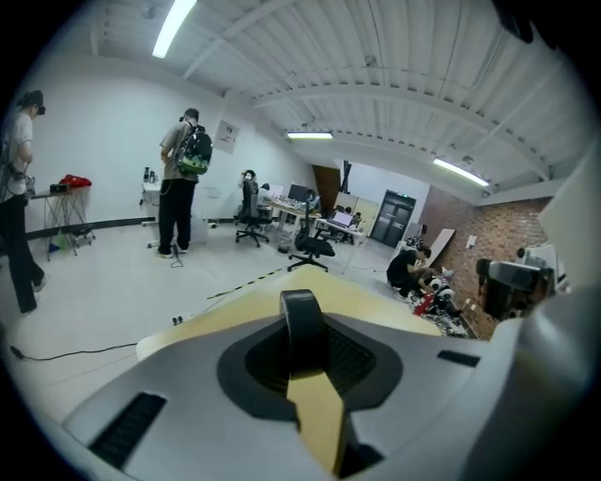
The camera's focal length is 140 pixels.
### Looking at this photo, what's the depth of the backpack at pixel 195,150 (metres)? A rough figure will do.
1.01m from the camera.

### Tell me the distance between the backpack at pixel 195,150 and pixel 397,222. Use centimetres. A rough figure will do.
Just about 693cm.

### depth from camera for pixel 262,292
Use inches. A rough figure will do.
Maybe 15in.

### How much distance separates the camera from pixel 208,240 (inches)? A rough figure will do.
It's 82in away.

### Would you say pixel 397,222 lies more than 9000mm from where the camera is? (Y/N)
N

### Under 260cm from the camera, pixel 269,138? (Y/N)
N

